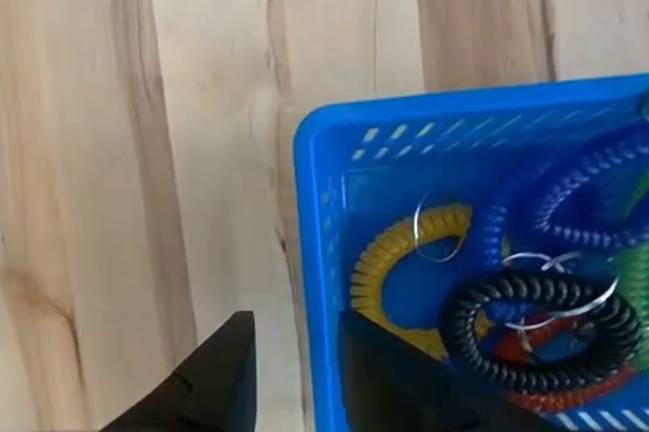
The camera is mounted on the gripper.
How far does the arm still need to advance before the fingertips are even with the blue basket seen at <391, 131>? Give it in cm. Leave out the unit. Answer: 3.1
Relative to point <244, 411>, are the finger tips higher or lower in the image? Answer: higher
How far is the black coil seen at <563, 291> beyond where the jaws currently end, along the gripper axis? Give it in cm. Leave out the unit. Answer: 2.9
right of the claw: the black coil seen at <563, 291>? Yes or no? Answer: yes
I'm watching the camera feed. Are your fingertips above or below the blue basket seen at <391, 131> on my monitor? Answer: below
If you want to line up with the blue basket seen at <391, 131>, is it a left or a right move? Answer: right
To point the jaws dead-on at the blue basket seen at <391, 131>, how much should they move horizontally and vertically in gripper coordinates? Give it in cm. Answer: right 2.2 / up 4.0
